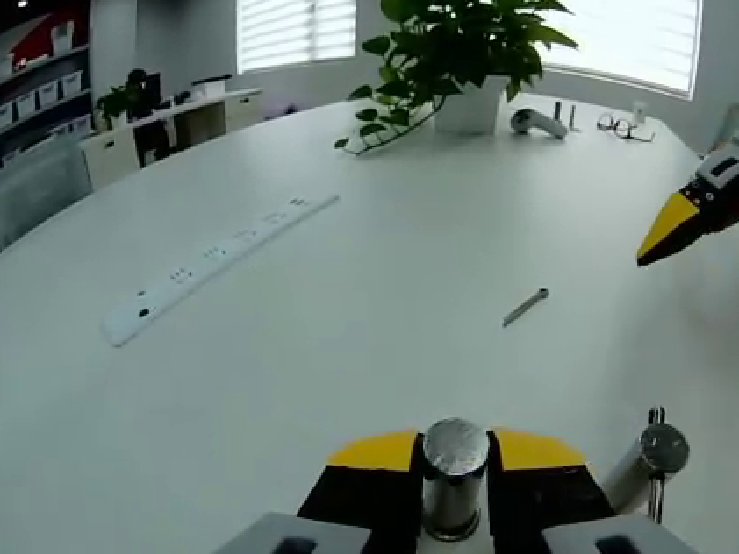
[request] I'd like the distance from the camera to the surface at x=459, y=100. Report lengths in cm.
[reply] ~63.7 cm
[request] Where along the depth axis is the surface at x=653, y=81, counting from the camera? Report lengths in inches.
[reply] ~54.9 in
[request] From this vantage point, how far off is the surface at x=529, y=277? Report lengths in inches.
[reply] ~10.5 in
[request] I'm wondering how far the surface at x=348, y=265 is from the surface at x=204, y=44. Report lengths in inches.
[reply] ~185.0 in
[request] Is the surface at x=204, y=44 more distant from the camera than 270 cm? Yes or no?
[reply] yes
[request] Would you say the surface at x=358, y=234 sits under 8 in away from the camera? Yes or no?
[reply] no
